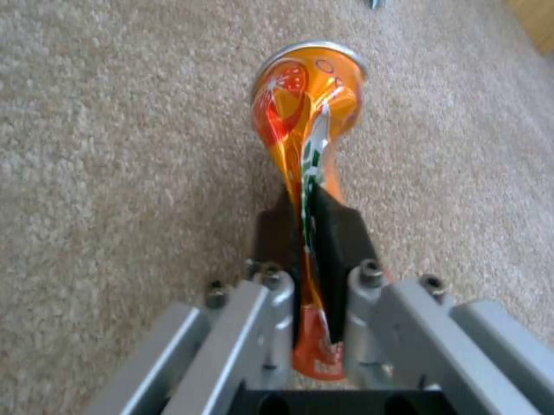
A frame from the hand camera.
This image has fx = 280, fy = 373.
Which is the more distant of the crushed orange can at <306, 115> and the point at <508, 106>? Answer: point at <508, 106>
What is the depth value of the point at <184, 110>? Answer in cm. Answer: 17.3
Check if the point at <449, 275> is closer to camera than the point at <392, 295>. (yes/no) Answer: no
